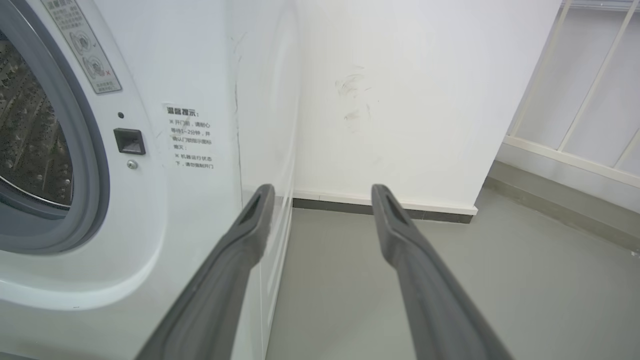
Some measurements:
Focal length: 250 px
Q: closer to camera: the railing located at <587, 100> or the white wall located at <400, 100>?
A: the white wall
